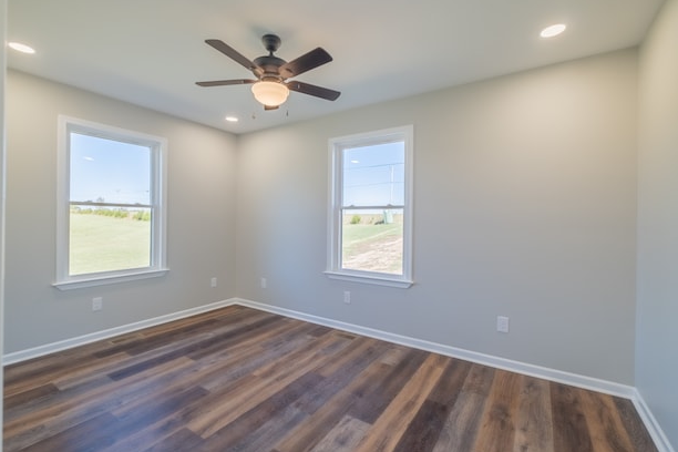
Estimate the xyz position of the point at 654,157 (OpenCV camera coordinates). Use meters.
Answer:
(2.00, -0.43, 2.14)

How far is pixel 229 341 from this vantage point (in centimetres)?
339

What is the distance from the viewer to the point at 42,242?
2.98 meters

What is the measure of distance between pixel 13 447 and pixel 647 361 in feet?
12.7

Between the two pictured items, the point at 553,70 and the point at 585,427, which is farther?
the point at 553,70

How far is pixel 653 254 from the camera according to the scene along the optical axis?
84.5 inches

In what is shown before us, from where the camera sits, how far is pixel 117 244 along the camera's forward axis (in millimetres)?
3612

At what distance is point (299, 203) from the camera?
417cm

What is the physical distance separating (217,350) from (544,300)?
293 centimetres

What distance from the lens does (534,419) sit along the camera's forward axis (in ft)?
7.20

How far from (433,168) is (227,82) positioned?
1993 millimetres

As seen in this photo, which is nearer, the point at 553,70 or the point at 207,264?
the point at 553,70

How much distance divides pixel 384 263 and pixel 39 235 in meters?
3.31

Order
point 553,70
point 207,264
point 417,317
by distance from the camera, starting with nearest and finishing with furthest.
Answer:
point 553,70 < point 417,317 < point 207,264

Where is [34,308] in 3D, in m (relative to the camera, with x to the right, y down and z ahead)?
(-2.75, 0.75, 2.95)

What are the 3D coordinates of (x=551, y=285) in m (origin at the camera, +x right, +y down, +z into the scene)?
(1.71, 0.48, 2.70)

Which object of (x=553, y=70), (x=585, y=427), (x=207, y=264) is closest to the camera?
(x=585, y=427)

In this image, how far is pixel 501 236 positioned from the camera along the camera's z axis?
2.91m

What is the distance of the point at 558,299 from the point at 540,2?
6.94ft

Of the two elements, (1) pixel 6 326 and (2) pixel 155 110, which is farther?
(2) pixel 155 110

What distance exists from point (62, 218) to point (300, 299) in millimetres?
2598

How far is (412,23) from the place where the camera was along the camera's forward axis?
2.18 metres

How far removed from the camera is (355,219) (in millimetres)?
3882
